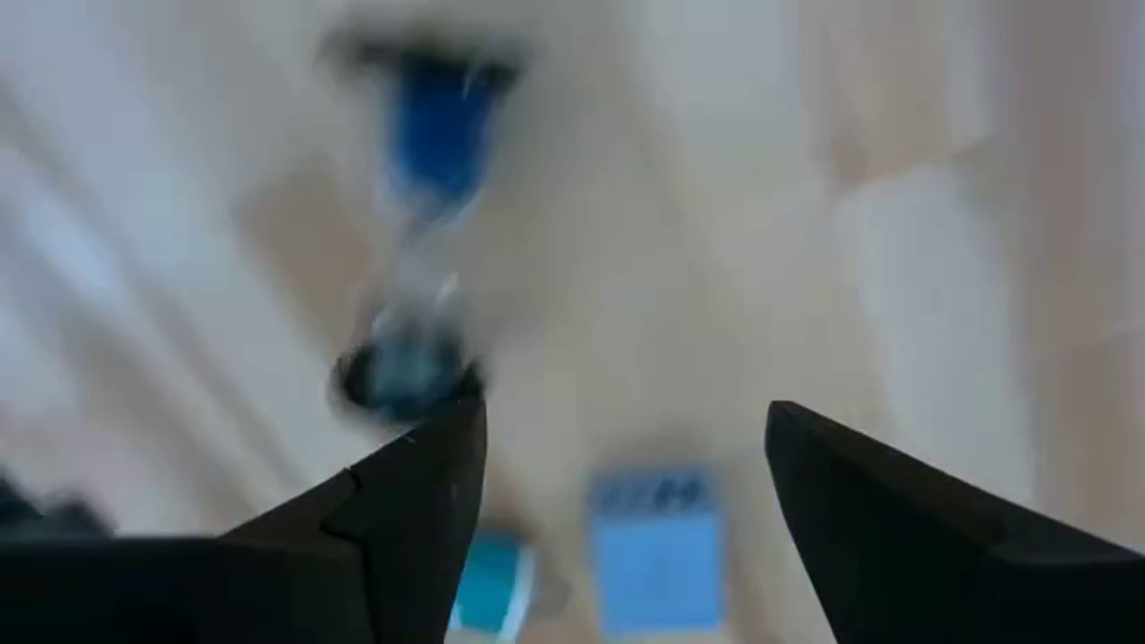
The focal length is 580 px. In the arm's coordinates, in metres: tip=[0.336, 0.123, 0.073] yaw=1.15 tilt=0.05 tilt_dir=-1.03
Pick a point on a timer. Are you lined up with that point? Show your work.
Timer: pixel (412, 233)
Where the gripper would land: (614, 278)
Offset right in the picture ~ -0.063 m
Offset up in the picture ~ 0.014 m
Picture right, in the arm's axes = (cos(yaw), sin(yaw)) = (cos(1.15), sin(1.15)) = (0.408, 0.913)
Picture up, in the arm's axes = (-sin(yaw), cos(yaw)) = (-0.913, 0.408)
Move = offset right * picture right + offset up * picture up = -0.063 * (0.408, 0.913) + 0.014 * (-0.913, 0.408) = (-0.038, -0.052) m
Goal = tip + move = (0.336, 0.123) + (-0.038, -0.052) = (0.298, 0.071) m
Distance to move = sqrt((-0.038)**2 + (-0.052)**2) = 0.064 m
Lined up (within 0.02 m)? 0.064 >= 0.02, so no
